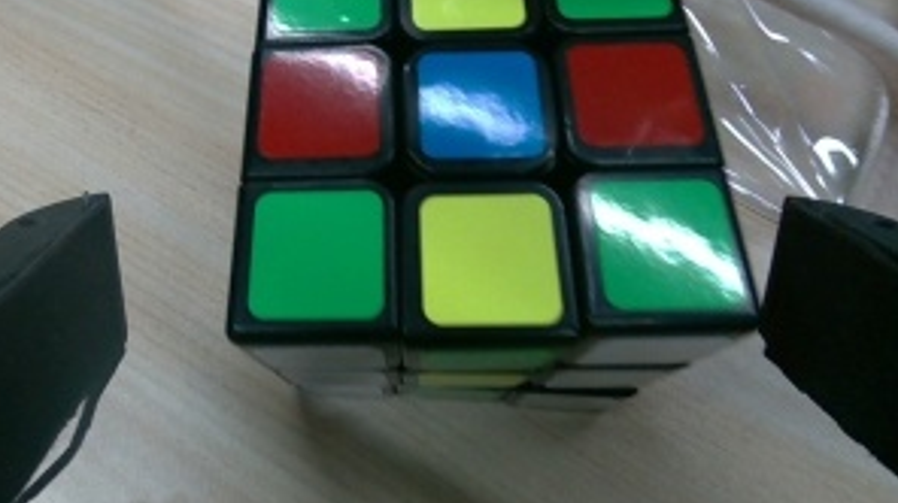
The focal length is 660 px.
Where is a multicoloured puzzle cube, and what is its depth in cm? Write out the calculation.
Location: (492, 249)
Endpoints: (244, 168), (720, 168)
Span in pixels = 720 - 244 = 476 px
True span ≈ 5.4 cm
Depth = focal length * true span / span in pixels = 660 * 5.4 / 476 = 7.5 cm
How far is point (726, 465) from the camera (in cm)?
11.2
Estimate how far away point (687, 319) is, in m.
0.07
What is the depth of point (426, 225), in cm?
7.4
